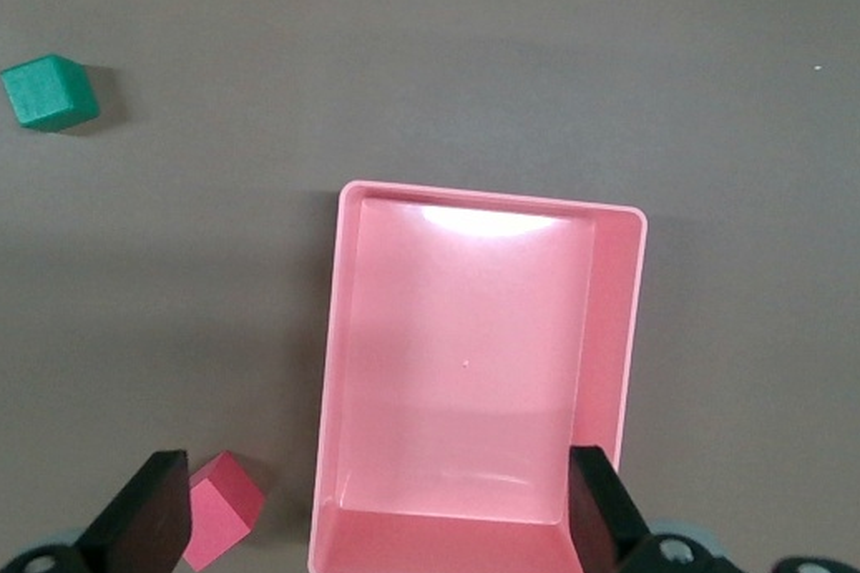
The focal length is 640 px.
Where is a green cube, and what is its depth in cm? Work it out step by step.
Location: (47, 88)
Endpoints: (38, 58), (62, 129)
Apparent size = √((62 - 38)² + (129 - 58)²) = 75 px
Physical size ≈ 6.2 cm
Distance = focal length · physical size / apparent size = 640 · 6.2 / 75 = 52.9 cm
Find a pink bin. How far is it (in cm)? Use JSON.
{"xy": [482, 309], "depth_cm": 59.5}
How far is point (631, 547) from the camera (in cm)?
11.2
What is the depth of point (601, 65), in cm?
58.8
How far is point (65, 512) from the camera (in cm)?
59.7
